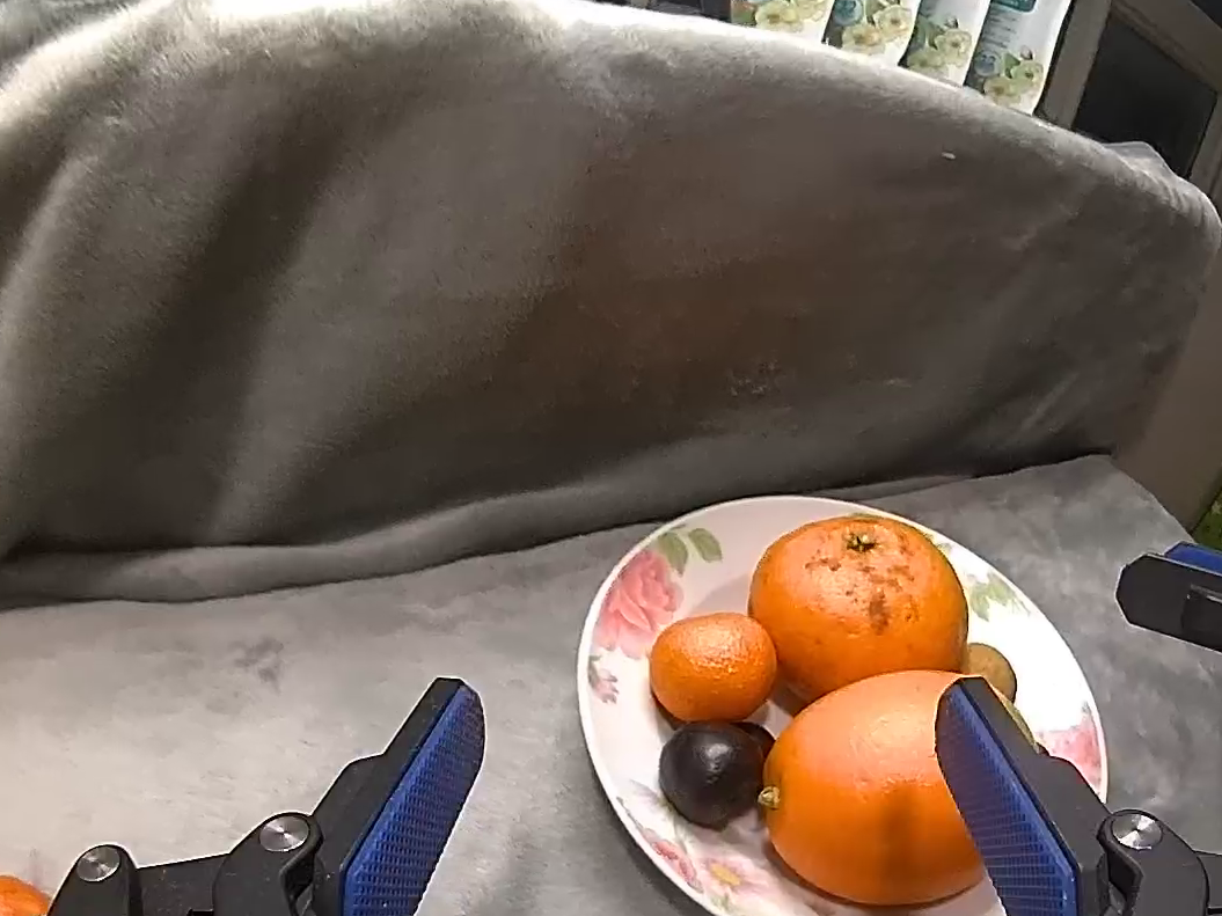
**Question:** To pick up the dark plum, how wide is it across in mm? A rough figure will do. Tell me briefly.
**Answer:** Edge to edge, the dark plum spans 28 millimeters.

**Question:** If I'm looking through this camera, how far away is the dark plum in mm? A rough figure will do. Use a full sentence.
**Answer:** The range from the camera to the dark plum is 175 millimeters.

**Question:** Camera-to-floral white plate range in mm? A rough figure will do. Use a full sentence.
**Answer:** The range from the camera to the floral white plate is 209 millimeters.

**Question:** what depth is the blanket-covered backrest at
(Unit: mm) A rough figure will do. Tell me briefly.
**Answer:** The blanket-covered backrest sits 197 millimeters from the camera.

